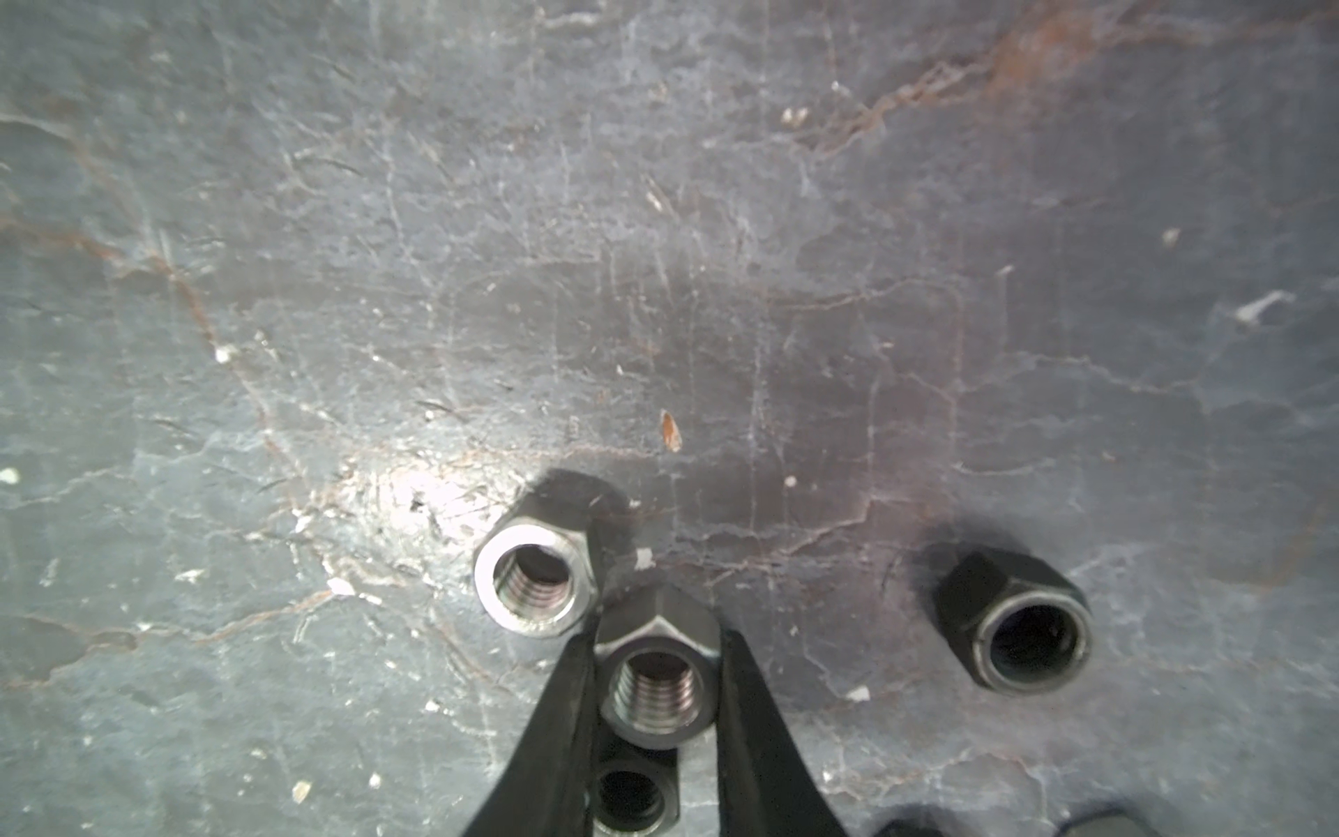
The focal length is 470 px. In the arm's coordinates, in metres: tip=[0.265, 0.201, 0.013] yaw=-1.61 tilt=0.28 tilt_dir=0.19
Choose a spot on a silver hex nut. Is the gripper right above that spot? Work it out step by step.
Silver hex nut: pixel (657, 692)
Spot straight below the gripper: (652, 668)
Error right in the picture ≈ 0.001 m
Error up in the picture ≈ 0.001 m
Picture right, in the arm's axes = (cos(yaw), sin(yaw)) = (cos(-1.61), sin(-1.61)) = (-0.039, -0.999)
Picture up, in the arm's axes = (-sin(yaw), cos(yaw)) = (0.999, -0.039)
Move = error right × picture right + error up × picture up = 0.001 × (-0.039, -0.999) + 0.001 × (0.999, -0.039) = (0.001, -0.001) m
New position = tip + move = (0.265, 0.201) + (0.001, -0.001) = (0.266, 0.200) m
Length of the move = √(0.001² + (-0.001)²) = 0.001 m
Lined up (within 0.02 m)? 0.001 < 0.02, so yes
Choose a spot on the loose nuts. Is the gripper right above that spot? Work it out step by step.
Loose nuts: pixel (534, 579)
Spot straight below the gripper: (652, 668)
Error right in the picture ≈ -0.024 m
Error up in the picture ≈ 0.017 m
Picture right, in the arm's axes = (cos(yaw), sin(yaw)) = (cos(-1.61), sin(-1.61)) = (-0.039, -0.999)
Picture up, in the arm's axes = (-sin(yaw), cos(yaw)) = (0.999, -0.039)
Move = error right × picture right + error up × picture up = -0.024 × (-0.039, -0.999) + 0.017 × (0.999, -0.039) = (0.018, 0.023) m
New position = tip + move = (0.265, 0.201) + (0.018, 0.023) = (0.283, 0.224) m
Length of the move = √(0.018² + 0.023²) = 0.029 m
Lined up (within 0.02 m)? 0.029 ≥ 0.02, so no
